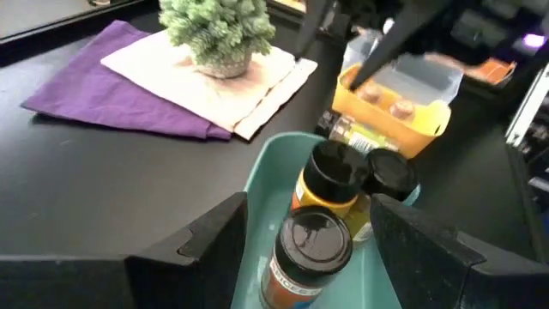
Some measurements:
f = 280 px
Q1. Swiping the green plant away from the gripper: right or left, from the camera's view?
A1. Left.

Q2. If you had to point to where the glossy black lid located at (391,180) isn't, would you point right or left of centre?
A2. Left.

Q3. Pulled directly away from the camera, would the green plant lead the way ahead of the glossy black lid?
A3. Yes.

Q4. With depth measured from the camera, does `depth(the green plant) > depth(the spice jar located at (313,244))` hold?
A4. Yes.

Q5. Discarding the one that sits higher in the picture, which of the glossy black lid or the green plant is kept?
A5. The glossy black lid.

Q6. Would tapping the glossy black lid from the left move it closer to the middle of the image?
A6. No.

